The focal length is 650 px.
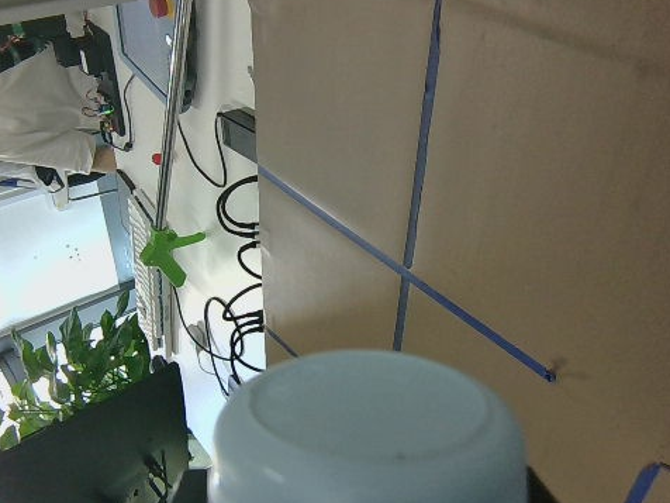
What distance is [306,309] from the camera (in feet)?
2.491

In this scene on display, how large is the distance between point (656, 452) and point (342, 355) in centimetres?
38.2

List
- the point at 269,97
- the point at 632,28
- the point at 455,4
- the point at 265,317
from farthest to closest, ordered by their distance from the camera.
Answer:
the point at 265,317 → the point at 269,97 → the point at 455,4 → the point at 632,28

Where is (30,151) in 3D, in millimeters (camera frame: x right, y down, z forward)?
(-715, -235, 1512)

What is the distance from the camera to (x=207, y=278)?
1167 mm

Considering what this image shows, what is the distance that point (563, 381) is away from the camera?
1.592 ft

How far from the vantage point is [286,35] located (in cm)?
59.8

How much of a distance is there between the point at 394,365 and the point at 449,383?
1.3 centimetres

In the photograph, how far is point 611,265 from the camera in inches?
16.43

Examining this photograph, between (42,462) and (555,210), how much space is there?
0.849 metres

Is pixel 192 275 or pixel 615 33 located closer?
pixel 615 33

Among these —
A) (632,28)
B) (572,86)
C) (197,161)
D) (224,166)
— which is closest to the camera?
(632,28)

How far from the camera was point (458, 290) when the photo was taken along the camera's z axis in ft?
1.774

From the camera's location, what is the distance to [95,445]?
1.005 metres

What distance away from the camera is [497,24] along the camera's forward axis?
42.0 centimetres

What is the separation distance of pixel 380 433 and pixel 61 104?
1532 mm

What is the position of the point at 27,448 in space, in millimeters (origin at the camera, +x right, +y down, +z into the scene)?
(-444, 285, 923)

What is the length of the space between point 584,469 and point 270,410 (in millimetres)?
447

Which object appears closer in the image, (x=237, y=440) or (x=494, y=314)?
(x=237, y=440)

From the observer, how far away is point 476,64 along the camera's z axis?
17.50 inches

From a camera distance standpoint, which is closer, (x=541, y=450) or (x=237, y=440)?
(x=237, y=440)

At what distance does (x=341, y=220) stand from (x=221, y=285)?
536mm

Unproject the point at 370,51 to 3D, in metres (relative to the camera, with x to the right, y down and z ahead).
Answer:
(0.028, -0.157, 0.520)
